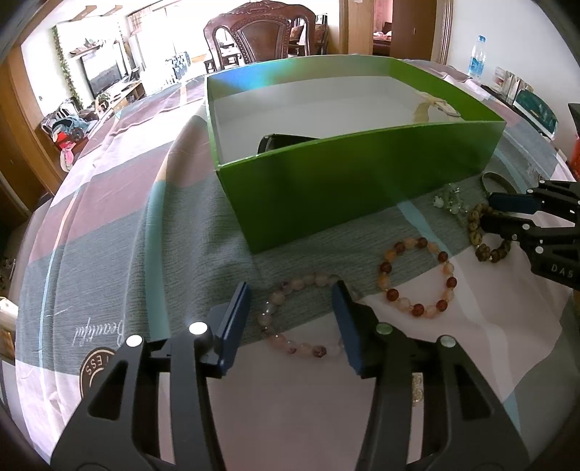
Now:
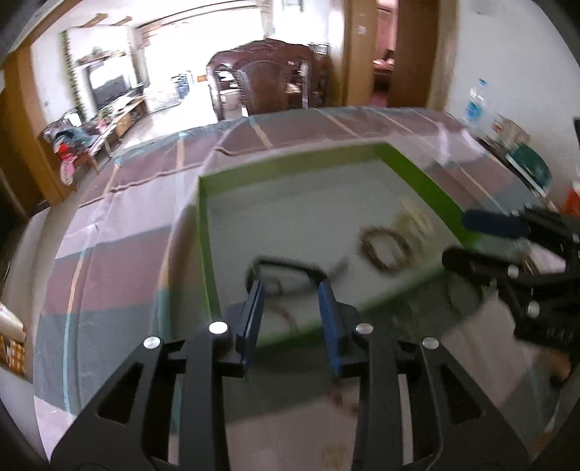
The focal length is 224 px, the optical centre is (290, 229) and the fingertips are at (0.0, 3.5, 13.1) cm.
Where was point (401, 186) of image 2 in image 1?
[414, 90]
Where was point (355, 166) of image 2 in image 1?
[365, 77]
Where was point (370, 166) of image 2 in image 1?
[381, 80]
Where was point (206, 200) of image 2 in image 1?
[213, 103]
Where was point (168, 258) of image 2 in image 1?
[168, 158]
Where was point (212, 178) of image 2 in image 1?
[220, 78]
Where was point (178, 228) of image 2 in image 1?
[181, 134]
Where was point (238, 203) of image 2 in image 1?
[247, 107]
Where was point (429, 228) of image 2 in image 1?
[447, 106]
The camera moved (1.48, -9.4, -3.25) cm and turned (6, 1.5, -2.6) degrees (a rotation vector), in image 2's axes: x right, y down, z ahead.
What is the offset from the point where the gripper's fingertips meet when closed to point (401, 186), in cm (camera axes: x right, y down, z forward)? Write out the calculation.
Match in image 1: (414, 90)
Lens distortion: too large to triangulate
Depth: about 29.4 cm
Right of the camera: about 16.3 cm
Down from the camera: about -6.3 cm
Offset = (right, down, depth) - fingertips = (16.3, -6.3, 29.4) - (0.0, 3.5, 13.1) = (16.3, -9.8, 16.3) cm
Between the fingers? no
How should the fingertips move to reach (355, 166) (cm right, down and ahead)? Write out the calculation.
Match in image 1: (365, 77)
Lens distortion: too large to triangulate
Depth: about 31.3 cm
Right of the camera: about 9.7 cm
Down from the camera: about -9.4 cm
Offset = (right, down, depth) - fingertips = (9.7, -9.4, 31.3) - (0.0, 3.5, 13.1) = (9.7, -12.9, 18.2) cm
Between the fingers? no
